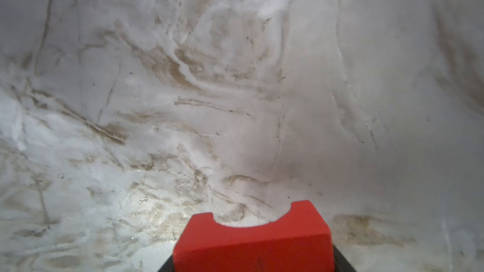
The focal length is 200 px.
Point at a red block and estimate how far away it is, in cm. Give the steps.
Location: (260, 270)
Endpoints: (175, 271), (332, 251)
Size in the image = sqrt((332 - 175)^2 + (271 - 251)^2) = 158 px
Actual size: about 6.0 cm
Distance = focal length * actual size / size in the image = 200 * 6.0 / 158 = 7.6 cm
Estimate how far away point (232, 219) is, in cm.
14.4
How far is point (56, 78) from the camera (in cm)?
14.7
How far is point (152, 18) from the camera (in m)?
0.142
